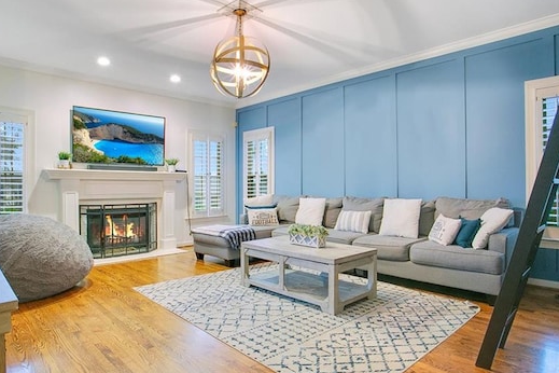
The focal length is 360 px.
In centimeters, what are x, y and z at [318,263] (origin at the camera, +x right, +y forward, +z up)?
(33, 310, -67)

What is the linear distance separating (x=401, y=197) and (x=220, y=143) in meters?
3.76

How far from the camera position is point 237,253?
15.8 feet

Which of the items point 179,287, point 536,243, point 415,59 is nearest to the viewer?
point 536,243

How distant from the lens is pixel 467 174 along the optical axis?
14.2 feet

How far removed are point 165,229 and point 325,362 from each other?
446cm

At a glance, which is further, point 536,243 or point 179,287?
point 179,287

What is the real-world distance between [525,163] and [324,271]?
2599 mm

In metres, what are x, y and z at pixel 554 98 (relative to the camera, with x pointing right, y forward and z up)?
(2.82, 3.70, 0.90)

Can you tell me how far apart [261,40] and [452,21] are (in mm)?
2084

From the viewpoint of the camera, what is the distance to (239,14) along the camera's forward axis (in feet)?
11.5

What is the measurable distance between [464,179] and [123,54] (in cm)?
458

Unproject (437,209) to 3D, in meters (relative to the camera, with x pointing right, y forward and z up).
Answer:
(1.89, 4.30, -0.28)

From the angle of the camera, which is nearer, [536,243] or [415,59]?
[536,243]

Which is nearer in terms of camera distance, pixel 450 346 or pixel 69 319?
pixel 450 346

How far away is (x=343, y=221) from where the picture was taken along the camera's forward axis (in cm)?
487

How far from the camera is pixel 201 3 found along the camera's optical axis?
131 inches

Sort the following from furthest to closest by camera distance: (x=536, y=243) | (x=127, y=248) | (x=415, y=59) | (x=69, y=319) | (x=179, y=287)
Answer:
(x=127, y=248) > (x=415, y=59) > (x=179, y=287) > (x=69, y=319) > (x=536, y=243)

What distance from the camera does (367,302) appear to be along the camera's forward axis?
3.31m

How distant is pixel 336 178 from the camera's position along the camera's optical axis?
18.7ft

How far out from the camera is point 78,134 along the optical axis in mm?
5353

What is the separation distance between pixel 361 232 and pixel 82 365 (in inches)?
133

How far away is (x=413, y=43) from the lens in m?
4.35
